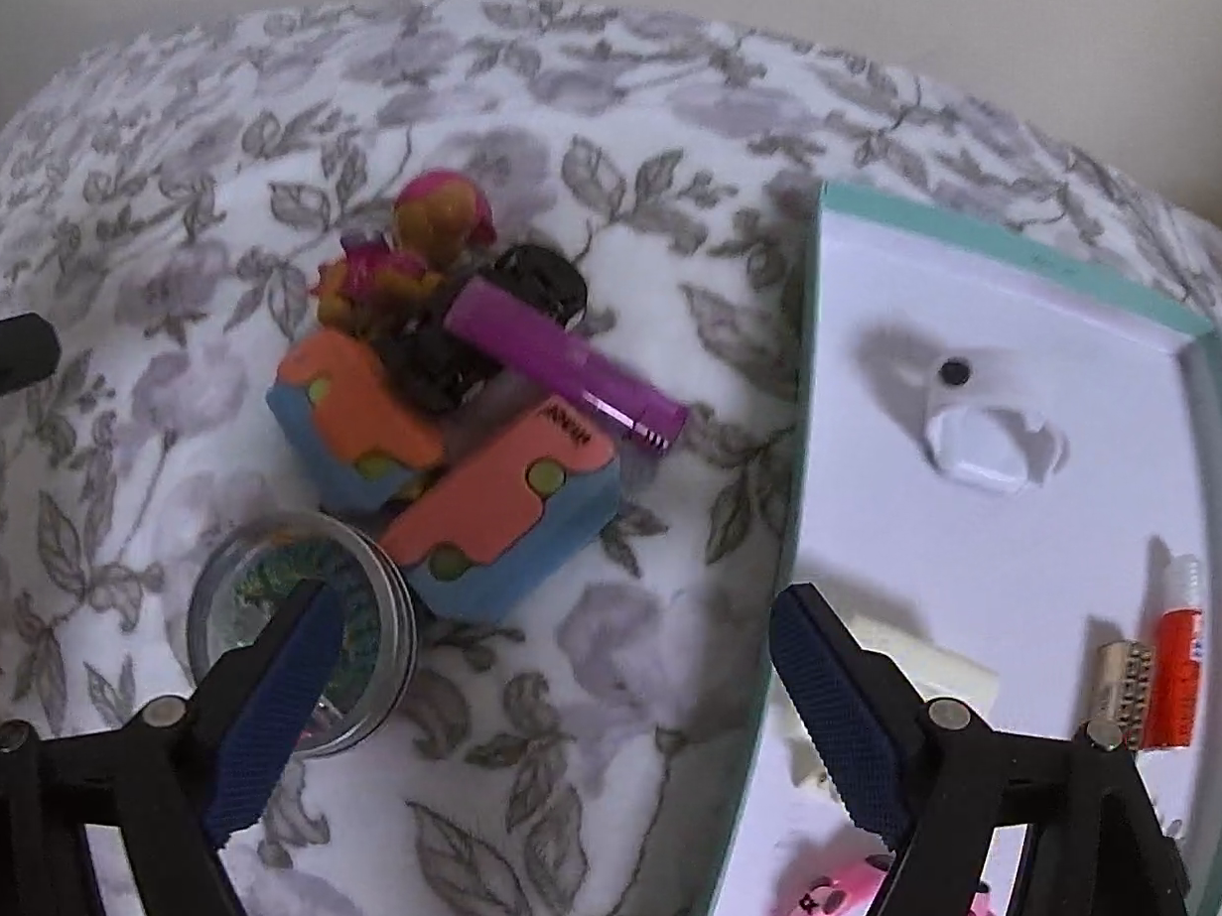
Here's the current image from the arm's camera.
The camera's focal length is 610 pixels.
Question: Hey, can you tell me if the purple cylindrical tube is wider than 0.9 centimeters? Format: JSON
Answer: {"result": true}

Question: How must the purple cylindrical tube at (563, 364) translate in the camera frame (left/right, up/down, forward/back) to arrive where the pink helmet at (443, 178) is? Use centimetres. Positive means left and down and forward. Format: JSON
Answer: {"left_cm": 4.4, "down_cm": -7.4, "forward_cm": 2.9}

